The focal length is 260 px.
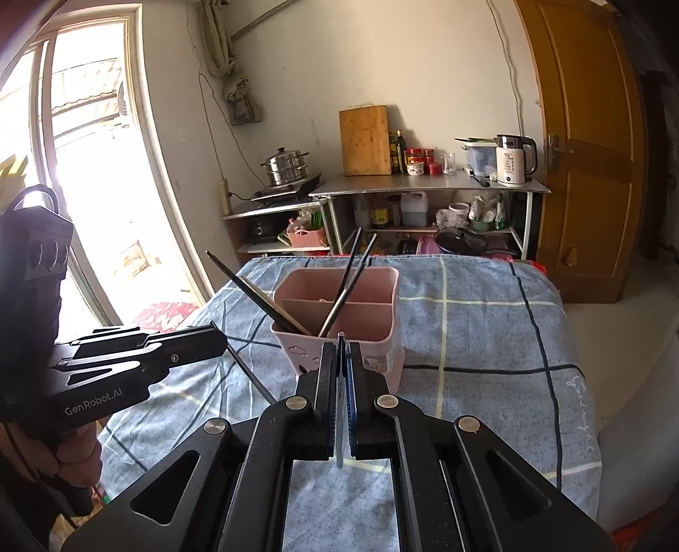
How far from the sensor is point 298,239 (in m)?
1.465

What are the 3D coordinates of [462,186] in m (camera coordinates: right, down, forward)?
(0.556, -0.441, 1.016)

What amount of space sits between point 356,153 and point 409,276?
123.0 centimetres

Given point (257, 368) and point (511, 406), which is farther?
point (257, 368)

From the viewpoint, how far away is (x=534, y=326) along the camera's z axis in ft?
1.096

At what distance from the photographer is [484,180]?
98.1 centimetres

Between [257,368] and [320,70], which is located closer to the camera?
[257,368]

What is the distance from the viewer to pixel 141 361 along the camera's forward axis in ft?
0.335

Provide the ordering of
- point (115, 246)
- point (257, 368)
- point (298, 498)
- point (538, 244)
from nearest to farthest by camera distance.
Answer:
point (298, 498) → point (257, 368) → point (538, 244) → point (115, 246)

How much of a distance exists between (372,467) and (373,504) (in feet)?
0.151

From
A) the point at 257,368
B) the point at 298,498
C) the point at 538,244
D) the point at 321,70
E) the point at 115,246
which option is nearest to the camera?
the point at 298,498

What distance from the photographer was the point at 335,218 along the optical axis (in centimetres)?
136.3

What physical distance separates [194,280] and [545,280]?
1725 millimetres

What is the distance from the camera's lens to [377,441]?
6.7 centimetres

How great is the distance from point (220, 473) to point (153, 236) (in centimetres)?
381.1

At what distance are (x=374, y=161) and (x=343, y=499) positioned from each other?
62.59 inches

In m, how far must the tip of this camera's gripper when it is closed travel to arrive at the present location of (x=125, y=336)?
0.143

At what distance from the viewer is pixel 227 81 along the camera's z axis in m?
1.284

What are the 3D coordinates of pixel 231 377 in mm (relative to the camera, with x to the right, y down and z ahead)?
(-175, 152, 387)

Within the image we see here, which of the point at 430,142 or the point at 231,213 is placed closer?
the point at 430,142

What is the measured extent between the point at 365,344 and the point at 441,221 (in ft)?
4.467

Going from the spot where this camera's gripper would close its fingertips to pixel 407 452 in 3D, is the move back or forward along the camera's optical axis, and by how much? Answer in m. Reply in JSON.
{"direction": "back", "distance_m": 0.072}

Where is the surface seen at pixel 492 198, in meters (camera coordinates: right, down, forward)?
(0.851, -0.477, 1.207)

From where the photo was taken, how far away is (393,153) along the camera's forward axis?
1400 mm

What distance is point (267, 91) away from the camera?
55.36 inches

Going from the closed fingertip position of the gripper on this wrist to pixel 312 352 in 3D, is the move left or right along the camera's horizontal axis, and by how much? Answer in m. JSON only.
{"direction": "left", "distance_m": 0.032}

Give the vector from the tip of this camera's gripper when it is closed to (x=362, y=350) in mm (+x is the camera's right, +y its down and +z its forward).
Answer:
(25, 32, 141)
